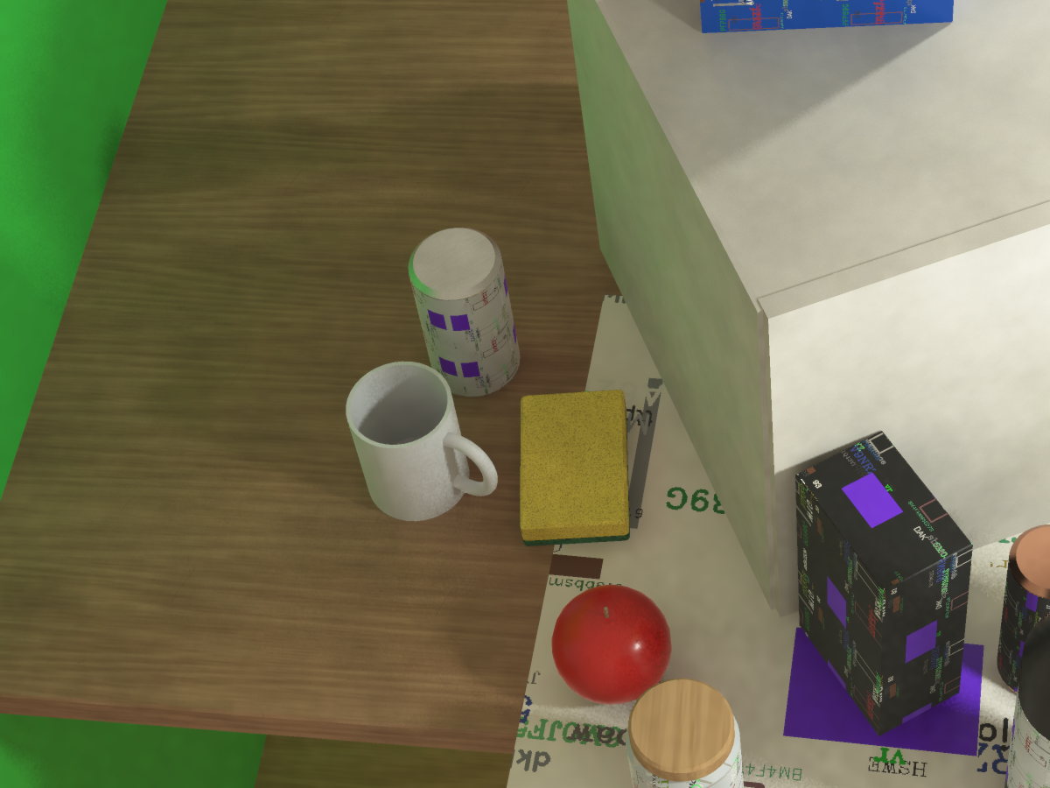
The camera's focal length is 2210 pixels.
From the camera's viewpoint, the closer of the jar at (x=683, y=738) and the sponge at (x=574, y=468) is the jar.
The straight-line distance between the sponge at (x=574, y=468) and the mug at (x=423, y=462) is 0.1 metres.
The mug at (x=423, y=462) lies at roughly 1.5 metres from the camera.
